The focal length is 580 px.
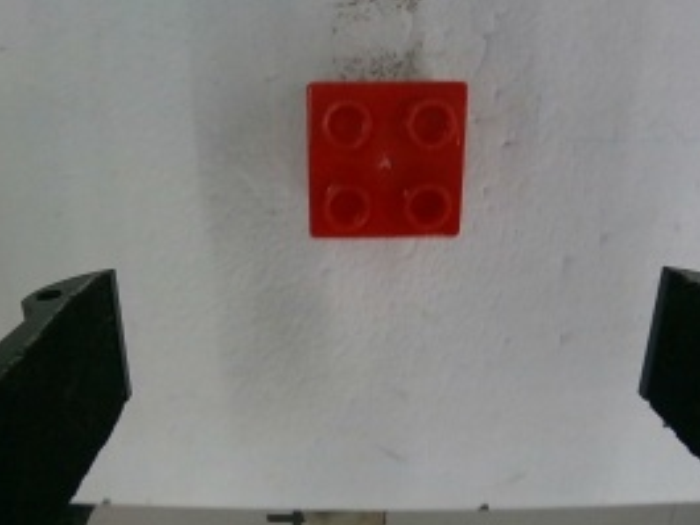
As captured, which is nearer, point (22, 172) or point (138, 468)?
point (22, 172)

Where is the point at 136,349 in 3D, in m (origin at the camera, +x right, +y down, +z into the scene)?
(-0.065, 0.026, 0.170)

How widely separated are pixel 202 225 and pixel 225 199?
0.010 m

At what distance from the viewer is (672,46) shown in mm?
152

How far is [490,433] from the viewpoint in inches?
7.32

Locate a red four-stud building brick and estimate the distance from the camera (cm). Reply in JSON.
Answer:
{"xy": [386, 159], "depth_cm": 11.7}

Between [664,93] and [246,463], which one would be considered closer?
[664,93]

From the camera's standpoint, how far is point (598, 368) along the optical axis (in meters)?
0.181

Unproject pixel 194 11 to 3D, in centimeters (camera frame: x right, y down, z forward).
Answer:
(-3.9, -6.3, 14.2)

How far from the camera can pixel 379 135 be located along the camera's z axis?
0.382 feet

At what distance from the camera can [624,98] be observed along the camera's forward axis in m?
0.155

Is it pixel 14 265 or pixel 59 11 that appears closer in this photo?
pixel 59 11

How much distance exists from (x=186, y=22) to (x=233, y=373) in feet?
0.327

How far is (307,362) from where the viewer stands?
174 millimetres

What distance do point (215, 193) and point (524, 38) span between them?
0.296 ft

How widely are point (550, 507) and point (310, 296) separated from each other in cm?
11.2

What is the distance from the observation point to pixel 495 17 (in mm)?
147

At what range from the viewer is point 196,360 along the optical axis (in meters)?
0.172
